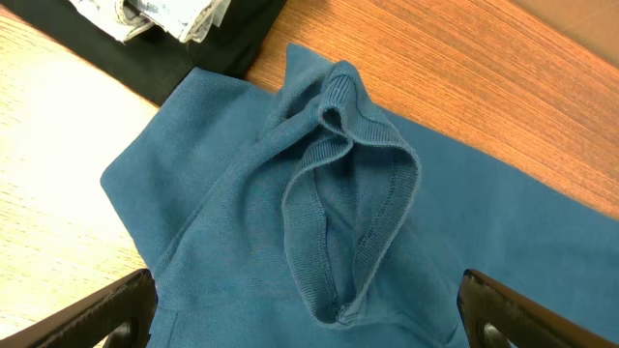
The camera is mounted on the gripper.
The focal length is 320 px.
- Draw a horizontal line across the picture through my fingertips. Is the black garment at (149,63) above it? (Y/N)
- Y.
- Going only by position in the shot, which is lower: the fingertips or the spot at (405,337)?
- The spot at (405,337).
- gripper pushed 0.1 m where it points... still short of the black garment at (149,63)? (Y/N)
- Y.
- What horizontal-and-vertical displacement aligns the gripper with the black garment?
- Left: 0.112 m and up: 0.046 m.
